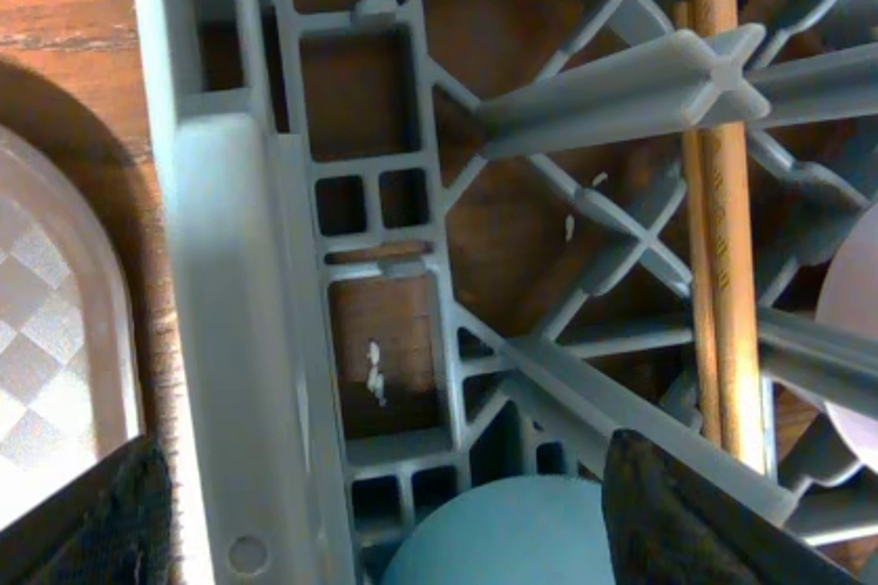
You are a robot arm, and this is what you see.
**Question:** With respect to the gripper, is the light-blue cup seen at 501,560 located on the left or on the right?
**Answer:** right

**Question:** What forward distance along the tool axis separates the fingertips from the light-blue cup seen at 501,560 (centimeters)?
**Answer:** 2

